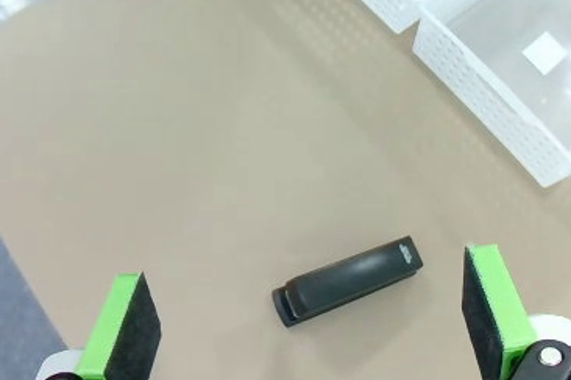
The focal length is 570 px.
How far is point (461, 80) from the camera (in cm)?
51.2
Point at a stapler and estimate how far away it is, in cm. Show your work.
Pixel: (348, 279)
Edges: (277, 308), (417, 251)
Apparent span = √((417 - 277)² + (308 - 251)²) = 151 px
Actual span ≈ 12.0 cm
Distance = focal length × actual span / apparent span = 570 × 12.0 / 151 = 45.3 cm
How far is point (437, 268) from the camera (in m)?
0.463
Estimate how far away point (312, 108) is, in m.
0.526
